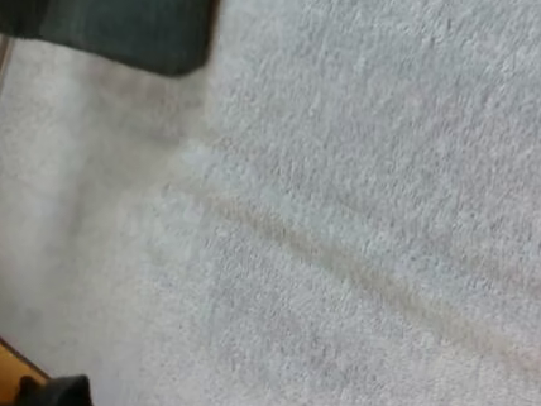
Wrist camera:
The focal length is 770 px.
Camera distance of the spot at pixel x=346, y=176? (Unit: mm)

Around 411 mm

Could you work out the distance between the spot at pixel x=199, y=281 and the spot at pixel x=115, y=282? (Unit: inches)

Around 3 in

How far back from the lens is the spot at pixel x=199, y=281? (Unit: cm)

Around 46 cm

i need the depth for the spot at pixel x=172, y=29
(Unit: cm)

Around 48 cm

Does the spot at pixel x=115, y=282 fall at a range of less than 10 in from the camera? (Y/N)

N

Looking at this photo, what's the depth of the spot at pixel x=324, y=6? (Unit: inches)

Around 17 in

